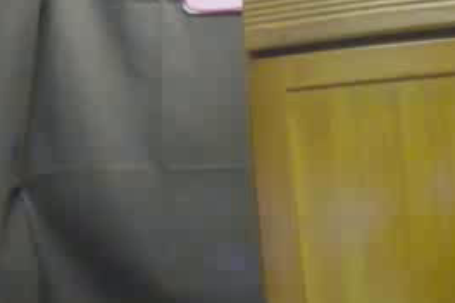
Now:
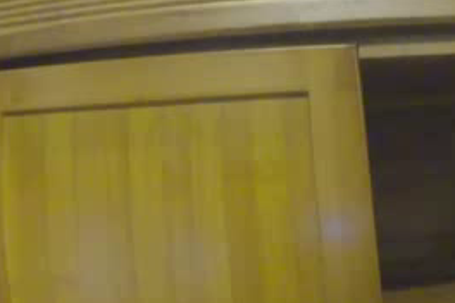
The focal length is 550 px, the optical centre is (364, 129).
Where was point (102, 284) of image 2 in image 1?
[381, 220]
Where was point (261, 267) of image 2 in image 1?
out of view
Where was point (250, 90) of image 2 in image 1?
out of view
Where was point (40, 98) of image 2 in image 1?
[320, 78]
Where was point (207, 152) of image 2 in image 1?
out of view
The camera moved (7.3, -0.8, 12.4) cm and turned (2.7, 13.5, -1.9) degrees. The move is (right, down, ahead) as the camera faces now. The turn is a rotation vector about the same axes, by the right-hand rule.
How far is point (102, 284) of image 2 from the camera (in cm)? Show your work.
Same point in image 1: (381, 220)
Lens distortion: too large to triangulate
Estimated depth ≈ 31.0 cm
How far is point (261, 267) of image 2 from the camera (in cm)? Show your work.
Same point in image 1: out of view, so can't triangulate
Estimated depth ≈ 33.0 cm
